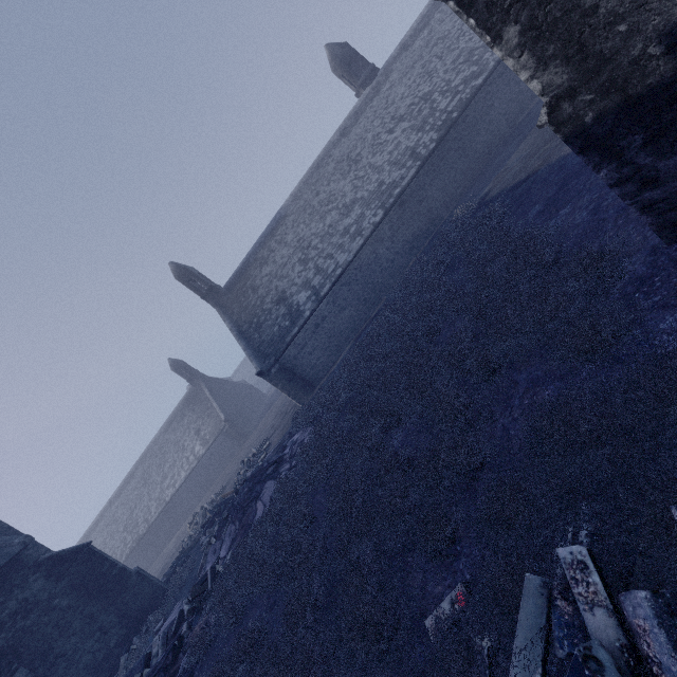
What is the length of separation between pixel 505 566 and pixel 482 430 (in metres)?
1.82

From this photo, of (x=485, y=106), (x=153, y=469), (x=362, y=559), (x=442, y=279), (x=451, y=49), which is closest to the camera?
(x=362, y=559)

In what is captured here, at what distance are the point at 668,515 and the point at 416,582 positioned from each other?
9.00 ft

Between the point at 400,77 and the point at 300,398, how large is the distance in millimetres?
22132

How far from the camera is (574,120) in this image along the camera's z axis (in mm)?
3650

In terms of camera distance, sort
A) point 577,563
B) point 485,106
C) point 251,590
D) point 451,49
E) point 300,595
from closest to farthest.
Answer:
point 577,563 → point 300,595 → point 251,590 → point 485,106 → point 451,49

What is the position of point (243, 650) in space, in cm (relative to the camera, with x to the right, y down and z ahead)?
(-170, 558, 607)

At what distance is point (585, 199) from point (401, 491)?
259 inches

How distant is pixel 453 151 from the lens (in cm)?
1878

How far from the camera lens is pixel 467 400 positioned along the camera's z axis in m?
5.18

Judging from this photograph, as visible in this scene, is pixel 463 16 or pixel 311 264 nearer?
pixel 463 16

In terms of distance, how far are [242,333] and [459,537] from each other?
65.0ft

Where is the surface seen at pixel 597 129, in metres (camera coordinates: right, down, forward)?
(2.75, -2.22, 3.60)

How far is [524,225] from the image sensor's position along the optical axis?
807 cm

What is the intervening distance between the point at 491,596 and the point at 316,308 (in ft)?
55.9

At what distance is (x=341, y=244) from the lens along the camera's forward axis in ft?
65.3

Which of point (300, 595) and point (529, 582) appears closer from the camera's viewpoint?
point (529, 582)

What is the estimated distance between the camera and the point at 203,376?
4253 cm

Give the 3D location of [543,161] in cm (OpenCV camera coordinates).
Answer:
(634, -548, 1048)

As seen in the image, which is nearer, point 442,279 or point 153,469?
point 442,279

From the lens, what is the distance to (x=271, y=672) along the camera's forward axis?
4.85m

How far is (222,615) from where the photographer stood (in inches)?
324

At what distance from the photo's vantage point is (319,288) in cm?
1964
